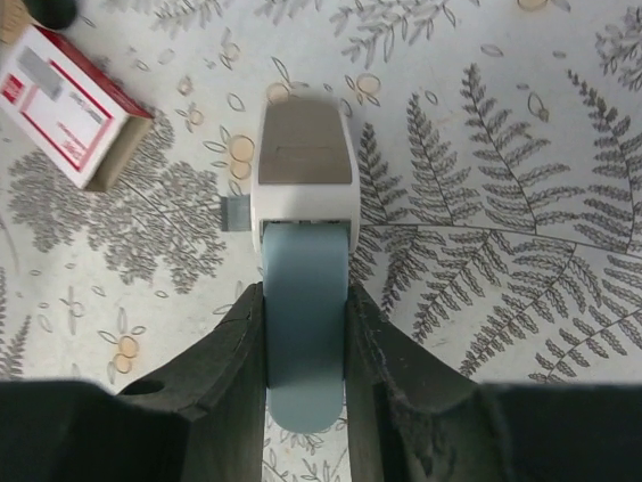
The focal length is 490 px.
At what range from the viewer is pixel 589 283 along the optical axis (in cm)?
14.7

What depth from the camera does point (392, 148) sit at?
0.546ft

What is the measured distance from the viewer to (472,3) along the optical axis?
6.17 inches

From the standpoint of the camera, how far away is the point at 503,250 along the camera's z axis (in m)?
0.155

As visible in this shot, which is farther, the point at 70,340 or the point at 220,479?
the point at 70,340

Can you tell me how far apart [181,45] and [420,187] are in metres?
0.111

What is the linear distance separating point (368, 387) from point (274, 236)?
5.3 centimetres

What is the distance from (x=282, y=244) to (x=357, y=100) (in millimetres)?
72

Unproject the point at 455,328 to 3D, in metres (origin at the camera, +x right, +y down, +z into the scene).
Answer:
(0.043, 0.028, 0.160)

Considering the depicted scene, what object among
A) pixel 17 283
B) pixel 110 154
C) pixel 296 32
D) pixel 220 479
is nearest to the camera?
pixel 220 479

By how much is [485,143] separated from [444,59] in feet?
0.100

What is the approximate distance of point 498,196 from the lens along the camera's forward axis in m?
0.155

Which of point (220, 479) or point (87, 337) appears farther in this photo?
point (87, 337)

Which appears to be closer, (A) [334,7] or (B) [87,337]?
(A) [334,7]

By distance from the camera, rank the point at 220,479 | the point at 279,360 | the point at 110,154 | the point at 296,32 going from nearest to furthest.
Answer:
the point at 220,479 → the point at 279,360 → the point at 296,32 → the point at 110,154

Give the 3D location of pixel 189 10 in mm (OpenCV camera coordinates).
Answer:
(-52, -91, 192)

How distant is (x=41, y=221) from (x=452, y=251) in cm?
18.0

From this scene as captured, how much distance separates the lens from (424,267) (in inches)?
6.44

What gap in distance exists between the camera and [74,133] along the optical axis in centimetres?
19.2

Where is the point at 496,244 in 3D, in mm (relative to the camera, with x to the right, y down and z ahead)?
(55, 1, 156)

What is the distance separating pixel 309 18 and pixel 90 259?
0.442 feet

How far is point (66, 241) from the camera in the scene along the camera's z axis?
215 mm

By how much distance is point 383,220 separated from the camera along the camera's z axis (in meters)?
0.168
